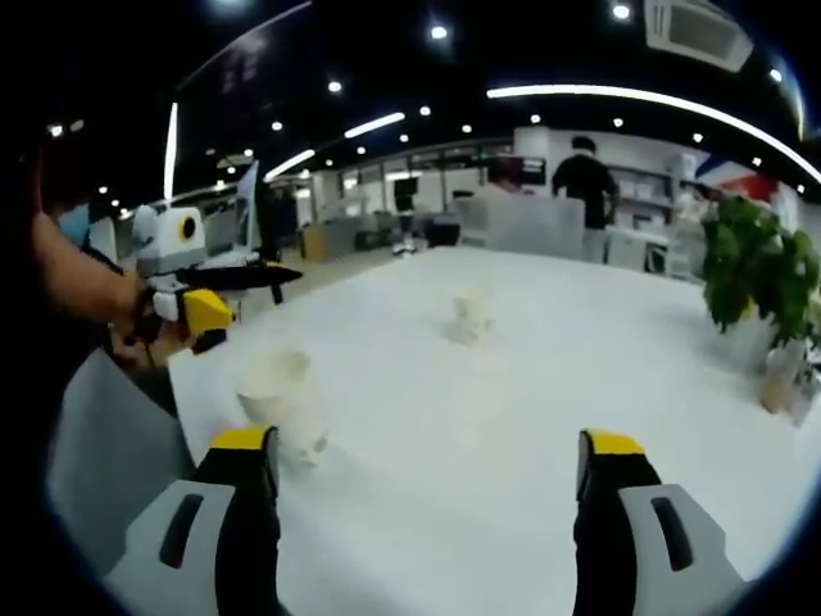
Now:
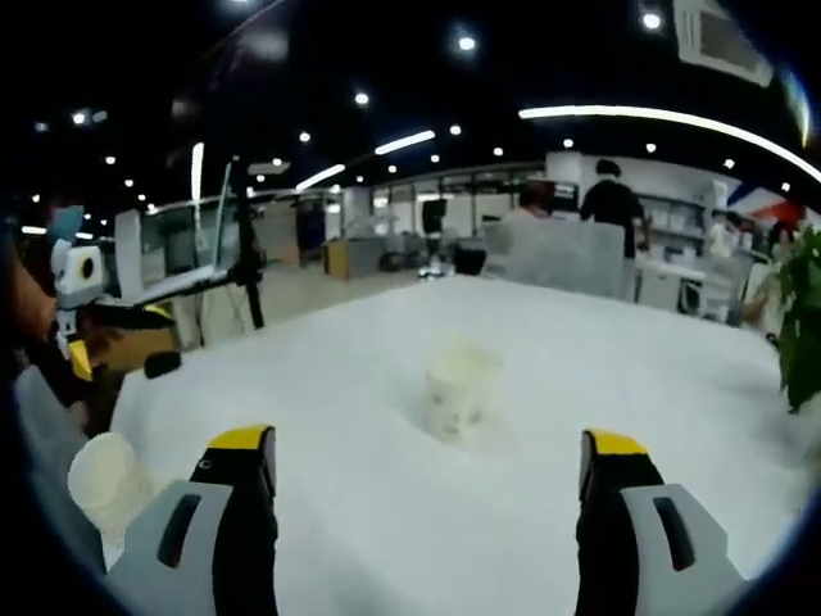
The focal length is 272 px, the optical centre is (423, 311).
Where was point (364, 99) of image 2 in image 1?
[337, 87]
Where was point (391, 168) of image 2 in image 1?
[360, 150]
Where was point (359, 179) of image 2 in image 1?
[328, 162]
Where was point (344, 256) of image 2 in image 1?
[320, 239]
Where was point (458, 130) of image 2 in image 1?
[427, 111]
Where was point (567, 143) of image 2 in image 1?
[534, 118]
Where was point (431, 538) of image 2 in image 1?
[481, 391]
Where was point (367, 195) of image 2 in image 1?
[336, 178]
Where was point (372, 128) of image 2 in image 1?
[343, 114]
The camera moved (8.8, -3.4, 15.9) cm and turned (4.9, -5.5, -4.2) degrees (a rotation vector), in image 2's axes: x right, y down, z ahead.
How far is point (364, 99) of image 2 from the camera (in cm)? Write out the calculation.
Match in image 1: (337, 87)
Lens distortion: too large to triangulate
Depth by eye ≈ 232.5 cm
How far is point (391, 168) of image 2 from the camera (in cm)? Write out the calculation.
Match in image 1: (360, 150)
Lens distortion: too large to triangulate
Depth by eye ≈ 545.3 cm
